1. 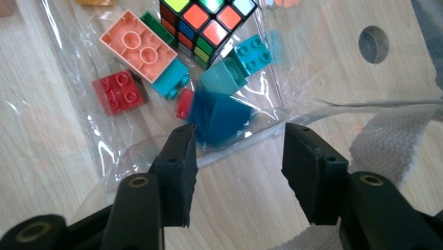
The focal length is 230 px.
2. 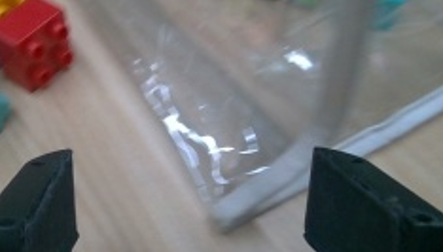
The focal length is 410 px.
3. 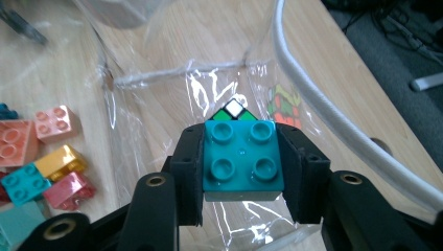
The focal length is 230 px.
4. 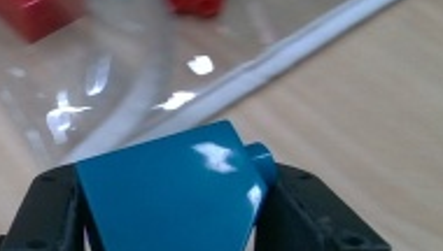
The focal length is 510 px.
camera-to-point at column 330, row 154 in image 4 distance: 19.8 centimetres.
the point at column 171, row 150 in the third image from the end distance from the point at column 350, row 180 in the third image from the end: 11.1 centimetres.
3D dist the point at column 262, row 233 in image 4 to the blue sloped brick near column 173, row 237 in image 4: 2.1 centimetres.
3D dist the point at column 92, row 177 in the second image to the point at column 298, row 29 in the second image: 14.9 centimetres.
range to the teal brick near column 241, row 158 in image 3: 9.3 centimetres.
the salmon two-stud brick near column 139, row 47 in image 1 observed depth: 17.4 centimetres.
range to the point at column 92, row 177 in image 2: 17.1 centimetres.
